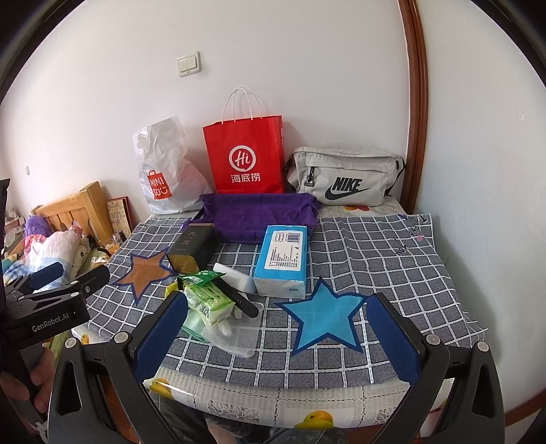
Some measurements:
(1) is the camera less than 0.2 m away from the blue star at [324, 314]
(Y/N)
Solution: N
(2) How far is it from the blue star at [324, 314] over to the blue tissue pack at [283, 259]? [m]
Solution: 0.124
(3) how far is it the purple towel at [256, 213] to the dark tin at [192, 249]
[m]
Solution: 0.255
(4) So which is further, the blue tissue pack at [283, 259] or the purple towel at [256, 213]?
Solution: purple towel
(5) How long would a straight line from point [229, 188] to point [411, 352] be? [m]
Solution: 0.683
